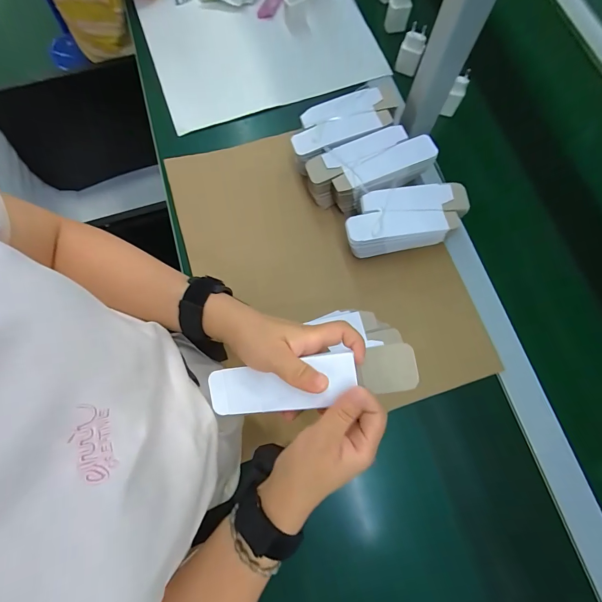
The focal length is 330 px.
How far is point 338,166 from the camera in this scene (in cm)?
47.9

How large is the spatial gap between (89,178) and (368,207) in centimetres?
92.0

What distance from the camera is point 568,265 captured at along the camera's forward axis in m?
0.701

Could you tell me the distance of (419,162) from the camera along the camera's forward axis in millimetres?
470

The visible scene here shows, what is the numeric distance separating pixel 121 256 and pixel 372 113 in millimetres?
407

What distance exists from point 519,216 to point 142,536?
821 mm

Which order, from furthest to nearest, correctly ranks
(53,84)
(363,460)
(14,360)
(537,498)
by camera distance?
(53,84)
(537,498)
(363,460)
(14,360)

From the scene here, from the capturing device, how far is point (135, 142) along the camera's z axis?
926 mm

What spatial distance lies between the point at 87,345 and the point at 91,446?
5.2cm

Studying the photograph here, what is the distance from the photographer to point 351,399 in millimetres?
248

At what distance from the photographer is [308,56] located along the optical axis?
2.313ft

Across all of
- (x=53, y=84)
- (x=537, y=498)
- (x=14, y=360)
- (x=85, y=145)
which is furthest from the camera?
(x=85, y=145)

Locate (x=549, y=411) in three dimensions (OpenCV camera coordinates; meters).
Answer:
(0.398, 0.177, 0.523)

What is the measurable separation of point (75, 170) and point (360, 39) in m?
0.838

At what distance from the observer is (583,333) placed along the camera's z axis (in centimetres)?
69.7

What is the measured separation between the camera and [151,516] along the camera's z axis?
17.9 centimetres

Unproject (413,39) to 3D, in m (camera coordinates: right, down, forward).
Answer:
(0.200, -0.466, 0.581)

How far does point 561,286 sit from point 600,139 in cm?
28.9

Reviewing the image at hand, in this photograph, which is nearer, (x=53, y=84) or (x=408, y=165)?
(x=408, y=165)

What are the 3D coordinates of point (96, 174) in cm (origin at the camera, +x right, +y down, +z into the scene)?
(-60.6, -37.5, 97.0)

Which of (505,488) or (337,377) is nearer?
(337,377)

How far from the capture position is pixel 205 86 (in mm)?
754

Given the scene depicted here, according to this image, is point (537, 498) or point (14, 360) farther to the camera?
point (537, 498)
